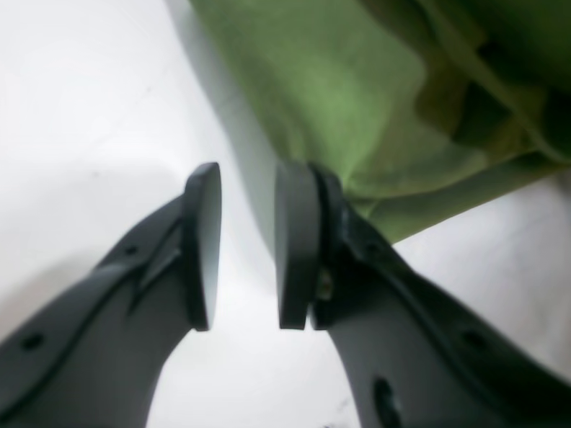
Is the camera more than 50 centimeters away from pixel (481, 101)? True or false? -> False.
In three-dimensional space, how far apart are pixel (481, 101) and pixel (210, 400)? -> 17.9 centimeters.
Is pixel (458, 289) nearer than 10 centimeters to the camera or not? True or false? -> False.
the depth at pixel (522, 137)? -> 18.6 centimeters.
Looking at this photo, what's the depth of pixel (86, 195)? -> 16.1 centimeters.
